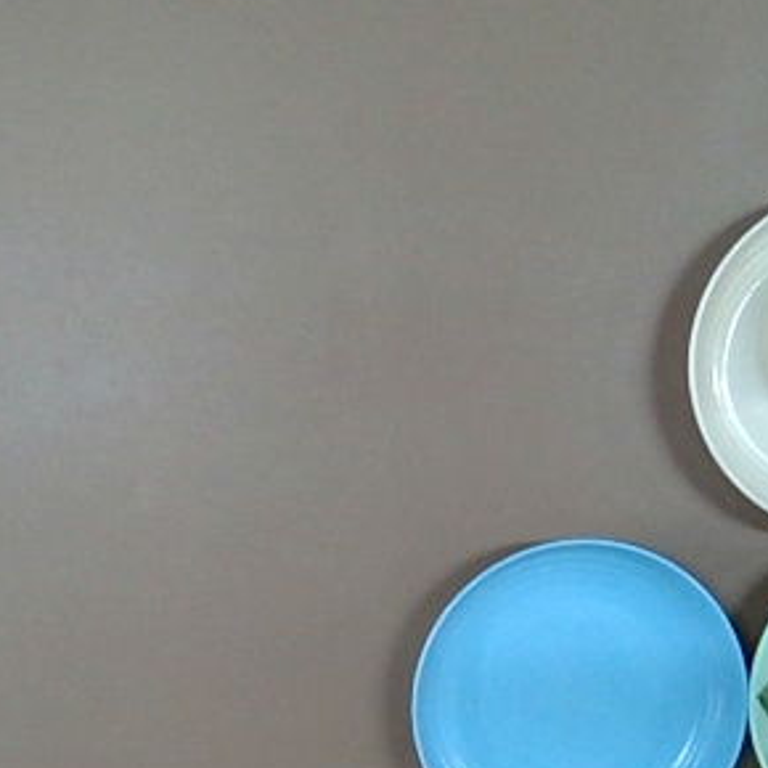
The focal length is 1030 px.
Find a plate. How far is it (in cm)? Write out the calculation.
Location: (578, 687)
Endpoints: (414, 704), (745, 704)
Apparent size = 745 - 414 = 331 px
Actual size ~ 19.5 cm
Distance = focal length * actual size / apparent size = 1030 * 19.5 / 331 = 60.7 cm
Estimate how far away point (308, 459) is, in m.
0.612
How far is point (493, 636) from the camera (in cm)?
61.6
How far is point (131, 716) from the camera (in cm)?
63.1
